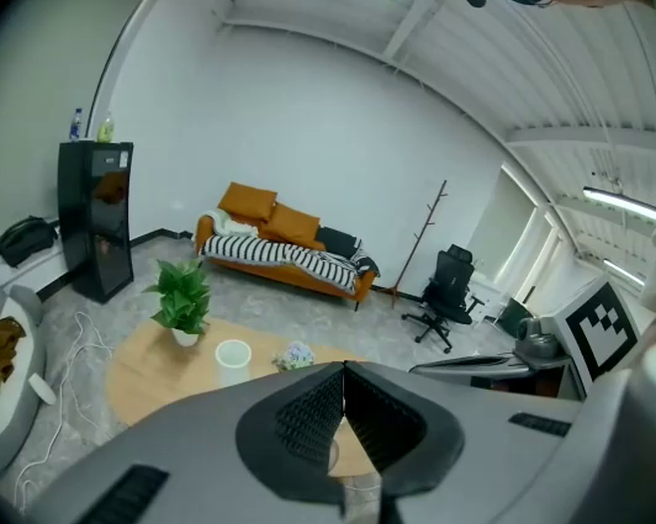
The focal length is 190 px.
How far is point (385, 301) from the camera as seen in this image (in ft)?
7.802

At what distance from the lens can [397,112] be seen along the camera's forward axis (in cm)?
173.0

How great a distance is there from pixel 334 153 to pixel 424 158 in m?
1.094

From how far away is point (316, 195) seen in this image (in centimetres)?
205.8

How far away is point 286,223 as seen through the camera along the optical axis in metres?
1.907

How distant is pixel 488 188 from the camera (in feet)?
6.762

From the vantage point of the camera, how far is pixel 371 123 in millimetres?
1784

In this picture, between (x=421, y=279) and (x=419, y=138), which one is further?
(x=421, y=279)

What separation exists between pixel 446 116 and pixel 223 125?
2639mm

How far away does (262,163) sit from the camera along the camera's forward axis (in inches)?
74.43

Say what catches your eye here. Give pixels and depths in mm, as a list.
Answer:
- black office chair [448,296]: 1865 mm
- orange sofa [294,225]: 1940 mm

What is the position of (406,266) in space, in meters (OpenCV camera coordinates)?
(1.013, 0.061, 2.284)

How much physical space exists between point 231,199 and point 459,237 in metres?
2.953

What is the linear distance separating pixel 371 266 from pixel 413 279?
1.143m

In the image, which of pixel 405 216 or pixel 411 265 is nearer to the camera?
pixel 405 216

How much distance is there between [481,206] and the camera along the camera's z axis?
2.163 m

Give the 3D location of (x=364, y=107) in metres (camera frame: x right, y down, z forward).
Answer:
(0.371, -1.724, 1.715)

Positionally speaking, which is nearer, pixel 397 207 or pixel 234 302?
pixel 234 302
